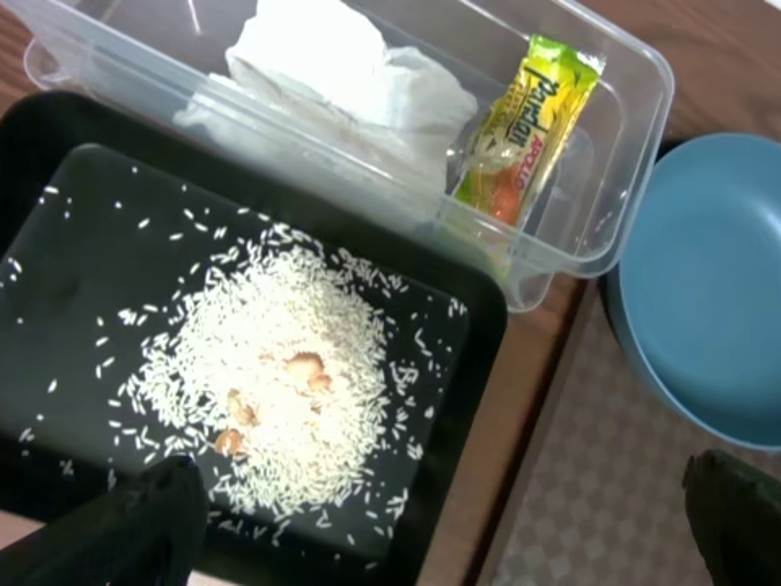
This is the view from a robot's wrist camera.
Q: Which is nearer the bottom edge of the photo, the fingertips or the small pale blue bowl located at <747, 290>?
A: The fingertips
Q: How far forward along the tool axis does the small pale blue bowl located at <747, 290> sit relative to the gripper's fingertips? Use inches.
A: 10.8 inches
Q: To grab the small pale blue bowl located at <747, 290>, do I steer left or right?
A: Right
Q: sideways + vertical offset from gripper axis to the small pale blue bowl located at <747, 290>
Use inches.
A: 8.7 inches to the right / 3.7 inches down
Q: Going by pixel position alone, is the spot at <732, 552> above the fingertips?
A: No
